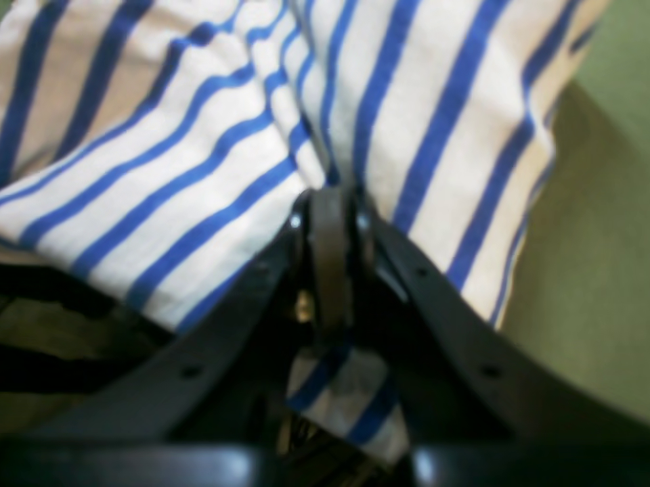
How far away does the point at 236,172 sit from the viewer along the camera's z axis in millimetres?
140

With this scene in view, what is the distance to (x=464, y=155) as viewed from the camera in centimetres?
11.4

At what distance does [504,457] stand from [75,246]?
148 mm

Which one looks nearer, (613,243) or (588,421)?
(588,421)

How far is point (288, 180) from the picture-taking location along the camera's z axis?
0.137 metres

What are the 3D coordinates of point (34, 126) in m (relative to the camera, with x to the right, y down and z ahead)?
(-0.115, -0.046, 0.152)

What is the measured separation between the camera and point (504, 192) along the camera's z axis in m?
0.114

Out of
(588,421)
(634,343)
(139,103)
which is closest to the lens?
(588,421)

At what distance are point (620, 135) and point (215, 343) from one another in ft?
0.486

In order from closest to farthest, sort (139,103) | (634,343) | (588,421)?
(588,421), (634,343), (139,103)

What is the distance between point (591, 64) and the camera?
135 millimetres

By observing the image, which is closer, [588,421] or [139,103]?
[588,421]

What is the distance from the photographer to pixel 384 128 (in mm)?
116

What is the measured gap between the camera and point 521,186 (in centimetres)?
11.4

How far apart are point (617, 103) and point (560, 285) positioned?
71 mm

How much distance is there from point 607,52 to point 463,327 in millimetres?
137

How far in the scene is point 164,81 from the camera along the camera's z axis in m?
0.154

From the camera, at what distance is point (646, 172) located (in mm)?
119

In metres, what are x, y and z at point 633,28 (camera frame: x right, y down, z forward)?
(0.115, -0.080, 0.131)

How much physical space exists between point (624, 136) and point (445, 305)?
0.110 m

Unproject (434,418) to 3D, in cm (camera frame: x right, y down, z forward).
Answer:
(2.0, 3.3, 6.8)

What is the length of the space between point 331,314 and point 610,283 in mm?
92
